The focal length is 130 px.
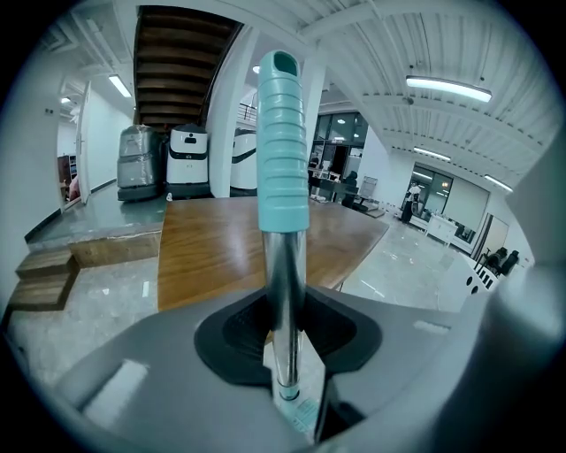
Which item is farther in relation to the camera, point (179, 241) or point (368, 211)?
point (368, 211)

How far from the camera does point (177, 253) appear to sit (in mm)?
221

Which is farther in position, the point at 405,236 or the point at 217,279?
the point at 405,236

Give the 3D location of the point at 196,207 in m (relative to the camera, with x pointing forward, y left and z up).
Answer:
(0.450, 0.337, 0.055)

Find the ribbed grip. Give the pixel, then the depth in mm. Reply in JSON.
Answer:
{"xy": [281, 149], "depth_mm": 74}

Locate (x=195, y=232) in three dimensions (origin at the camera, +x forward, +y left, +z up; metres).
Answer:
(0.305, 0.231, -0.027)

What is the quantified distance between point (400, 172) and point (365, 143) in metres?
2.097

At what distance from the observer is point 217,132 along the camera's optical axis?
1.440 m

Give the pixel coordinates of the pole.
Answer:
[286, 301]

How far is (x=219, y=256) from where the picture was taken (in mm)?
248

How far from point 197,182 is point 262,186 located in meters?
2.152

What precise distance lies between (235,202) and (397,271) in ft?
7.135

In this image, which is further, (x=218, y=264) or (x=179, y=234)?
(x=179, y=234)

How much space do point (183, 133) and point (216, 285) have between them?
6.911ft

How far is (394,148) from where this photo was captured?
4.310 metres

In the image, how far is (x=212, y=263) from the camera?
0.225 metres

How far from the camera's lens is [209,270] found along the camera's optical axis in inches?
8.19

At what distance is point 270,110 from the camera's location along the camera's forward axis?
7.2 centimetres

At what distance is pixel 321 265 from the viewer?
0.913ft
